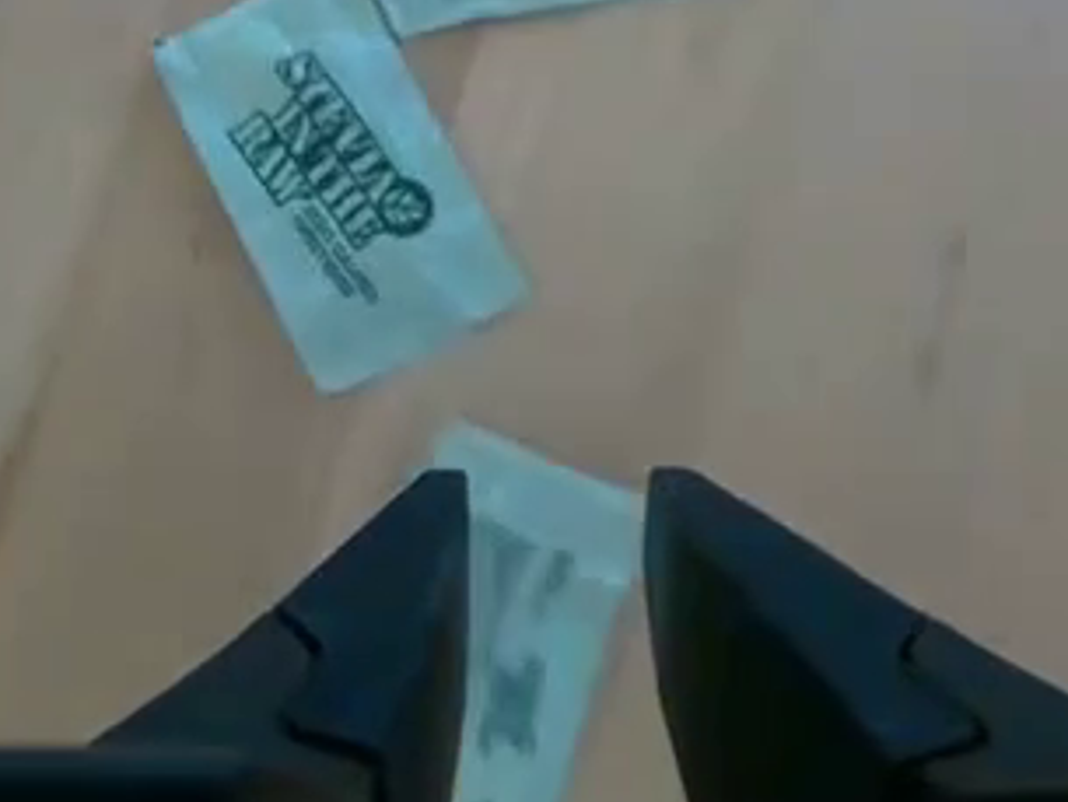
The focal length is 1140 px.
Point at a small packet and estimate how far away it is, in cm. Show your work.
Pixel: (341, 176)
Edges: (242, 2), (430, 351)
Span in the image = √((430 - 242)² + (351 - 2)²) = 396 px
True span ≈ 6.1 cm
Depth = focal length × true span / span in the image = 1140 × 6.1 / 396 = 17.6 cm
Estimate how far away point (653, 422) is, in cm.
16.0
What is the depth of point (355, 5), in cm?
17.1
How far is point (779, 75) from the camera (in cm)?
16.3
